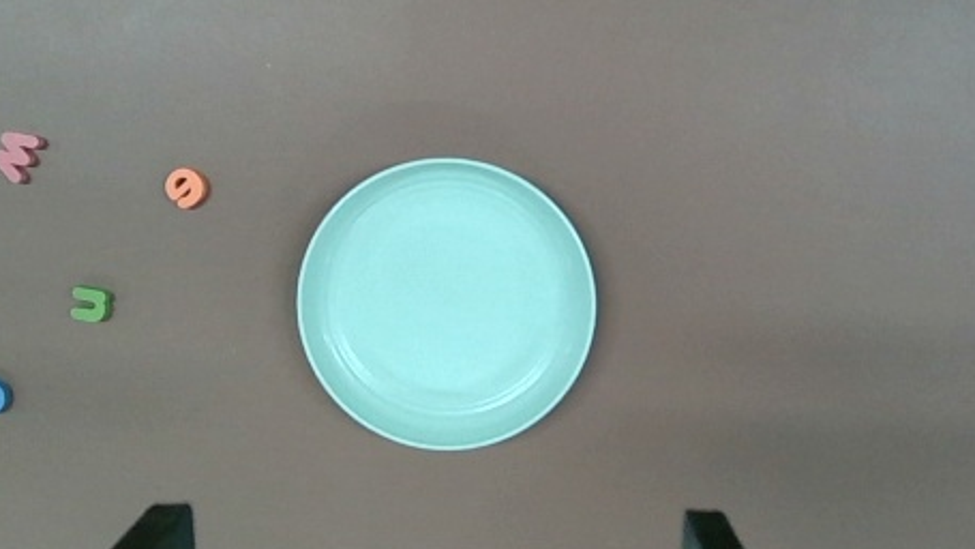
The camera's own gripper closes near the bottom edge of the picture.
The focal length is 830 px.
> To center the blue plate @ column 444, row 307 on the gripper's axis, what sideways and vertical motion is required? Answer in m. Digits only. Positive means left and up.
[0.024, -0.043]
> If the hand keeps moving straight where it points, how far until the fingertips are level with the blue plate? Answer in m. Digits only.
0.404
